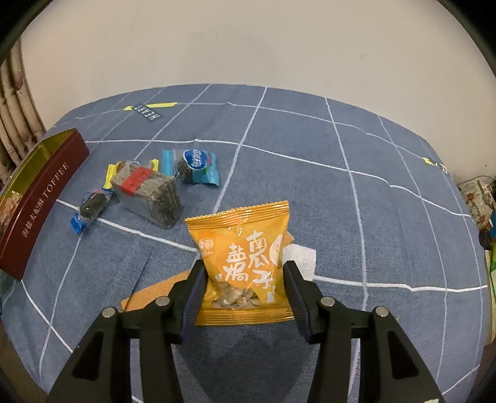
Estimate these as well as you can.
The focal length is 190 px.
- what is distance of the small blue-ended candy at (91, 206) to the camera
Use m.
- 0.138 m
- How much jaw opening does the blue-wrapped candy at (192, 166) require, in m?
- 0.032 m
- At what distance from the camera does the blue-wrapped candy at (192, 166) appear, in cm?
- 15.9 cm
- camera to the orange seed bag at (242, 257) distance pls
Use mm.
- 110 mm
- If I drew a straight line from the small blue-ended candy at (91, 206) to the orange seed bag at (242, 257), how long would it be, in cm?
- 15.0 cm
